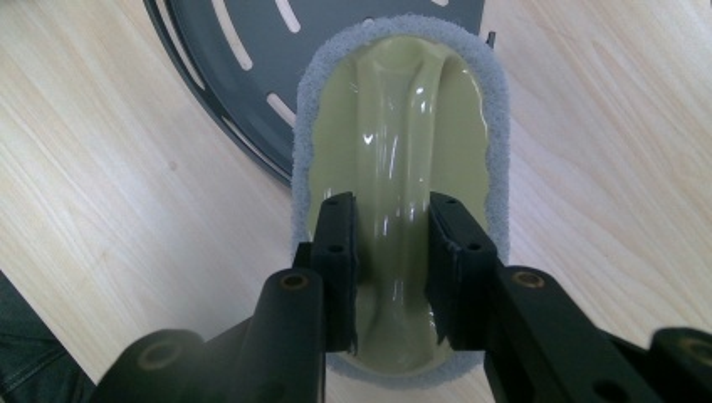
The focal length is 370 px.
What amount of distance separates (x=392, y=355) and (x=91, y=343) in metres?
0.269

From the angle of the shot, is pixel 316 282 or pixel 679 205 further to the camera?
pixel 679 205

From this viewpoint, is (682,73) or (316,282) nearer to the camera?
(316,282)

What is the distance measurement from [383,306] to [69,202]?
0.267 meters

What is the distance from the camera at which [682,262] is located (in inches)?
9.68

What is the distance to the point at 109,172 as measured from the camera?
25.5 centimetres

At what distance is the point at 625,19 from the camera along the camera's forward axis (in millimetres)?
233

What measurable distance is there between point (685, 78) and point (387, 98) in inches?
9.94

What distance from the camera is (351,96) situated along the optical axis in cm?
11.7

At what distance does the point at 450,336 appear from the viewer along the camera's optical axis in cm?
8.2

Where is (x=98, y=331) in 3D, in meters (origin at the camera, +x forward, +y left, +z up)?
(0.264, 0.188, -0.095)

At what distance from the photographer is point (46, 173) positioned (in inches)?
10.11

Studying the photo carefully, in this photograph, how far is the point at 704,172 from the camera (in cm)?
23.9

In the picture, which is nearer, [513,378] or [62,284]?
[513,378]

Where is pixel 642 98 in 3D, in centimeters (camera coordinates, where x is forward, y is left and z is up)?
(23.7, -18.8, 6.7)

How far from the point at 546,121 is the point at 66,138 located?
0.330 m

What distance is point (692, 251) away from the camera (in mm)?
245
